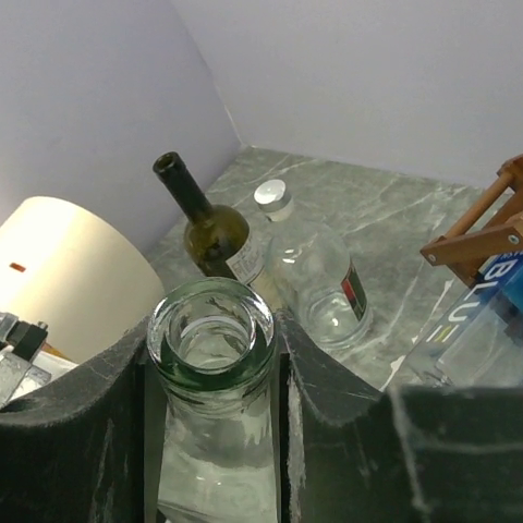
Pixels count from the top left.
Will the fingertips stop short of the dark green wine bottle if the gripper is pushed forward 0.2 meters? Return JSON. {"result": true}
Suppose the silver cap located at (272, 196) doesn't move. Would the gripper need to move left to come in line with it? Return JSON. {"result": false}
Going from the silver cap located at (272, 196) to the dark green wine bottle located at (224, 251), what are the camera-frame left/right, up/down and forward/back distances? In m, please. Count left and up and forward as positive. Return JSON. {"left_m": 0.047, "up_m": -0.050, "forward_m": 0.055}
